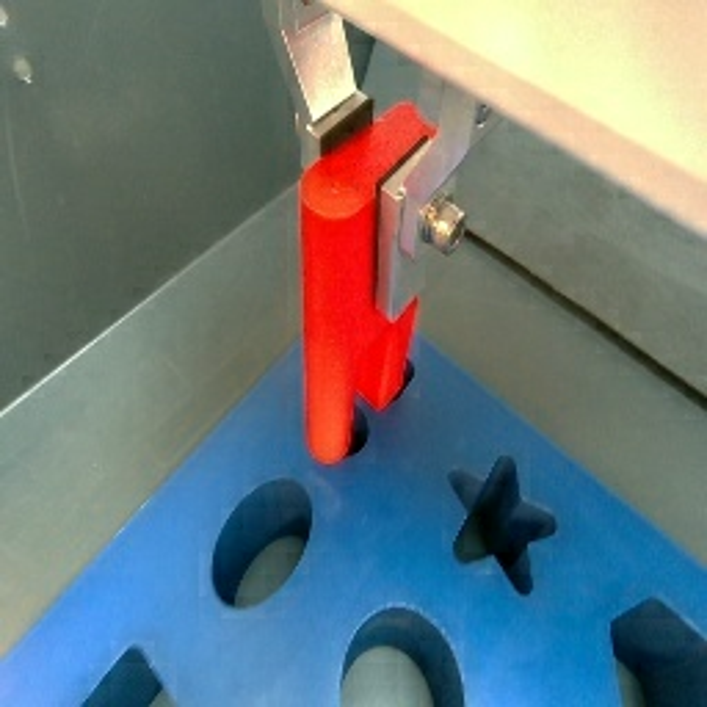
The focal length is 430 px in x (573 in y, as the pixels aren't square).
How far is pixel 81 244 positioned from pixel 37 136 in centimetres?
4.9

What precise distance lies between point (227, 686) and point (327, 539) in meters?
0.051

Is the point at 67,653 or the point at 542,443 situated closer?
the point at 67,653

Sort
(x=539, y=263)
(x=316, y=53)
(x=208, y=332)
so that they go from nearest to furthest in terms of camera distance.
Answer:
(x=316, y=53)
(x=208, y=332)
(x=539, y=263)

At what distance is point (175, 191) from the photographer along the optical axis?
0.963 feet

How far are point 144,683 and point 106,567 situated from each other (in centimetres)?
3.9

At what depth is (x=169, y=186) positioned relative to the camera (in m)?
0.289

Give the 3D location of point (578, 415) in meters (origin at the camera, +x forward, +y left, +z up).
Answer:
(0.266, -0.145, -0.029)

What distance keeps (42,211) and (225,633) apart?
205mm

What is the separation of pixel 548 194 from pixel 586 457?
0.467 feet

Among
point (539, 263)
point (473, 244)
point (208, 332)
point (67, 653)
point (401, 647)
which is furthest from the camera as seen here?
point (473, 244)

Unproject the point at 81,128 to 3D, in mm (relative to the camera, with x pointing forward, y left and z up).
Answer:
(242, 150, 96)

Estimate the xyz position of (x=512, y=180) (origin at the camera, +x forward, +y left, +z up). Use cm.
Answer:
(31.9, -12.4, 9.6)

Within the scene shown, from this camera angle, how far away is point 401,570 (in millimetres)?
168

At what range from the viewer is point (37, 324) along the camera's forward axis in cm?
25.4

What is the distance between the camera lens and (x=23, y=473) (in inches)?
9.19

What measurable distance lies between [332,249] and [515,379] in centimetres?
19.8

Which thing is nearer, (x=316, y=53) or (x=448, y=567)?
(x=316, y=53)

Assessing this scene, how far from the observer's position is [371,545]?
0.565 feet

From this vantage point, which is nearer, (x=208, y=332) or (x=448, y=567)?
(x=448, y=567)

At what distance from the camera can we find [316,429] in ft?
0.575

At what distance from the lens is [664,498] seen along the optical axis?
242 mm

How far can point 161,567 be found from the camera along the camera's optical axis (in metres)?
0.164
